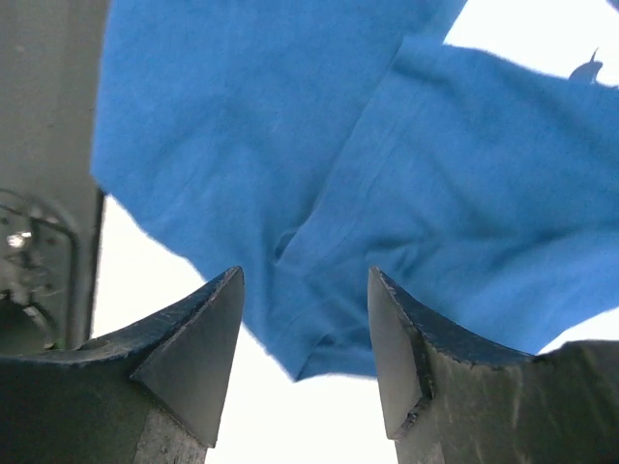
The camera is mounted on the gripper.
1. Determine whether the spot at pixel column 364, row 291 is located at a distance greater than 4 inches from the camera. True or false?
true
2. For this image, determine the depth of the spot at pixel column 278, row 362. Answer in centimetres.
approx. 25.8 centimetres
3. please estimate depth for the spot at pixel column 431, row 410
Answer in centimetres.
approx. 6.4 centimetres
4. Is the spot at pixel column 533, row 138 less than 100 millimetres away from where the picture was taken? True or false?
false
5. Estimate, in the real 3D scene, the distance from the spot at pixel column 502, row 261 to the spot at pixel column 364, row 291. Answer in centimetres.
approx. 7.8 centimetres
